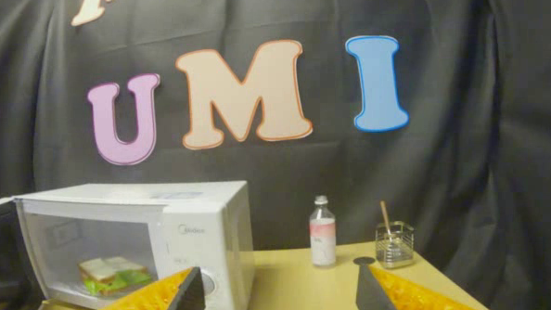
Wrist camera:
(1) Judge whether the small bottle at (322, 243) lies more than 1000 mm away from the camera. Write 1 for yes and 0 for no.
Solution: 0
(2) depth check: the microwave oven at (164, 242) vs pixel (425, 200), which is farther
Solution: Pixel (425, 200)
(3) Which of pixel (258, 78) and pixel (173, 210) is at the greater distance from the camera?
Solution: Pixel (258, 78)
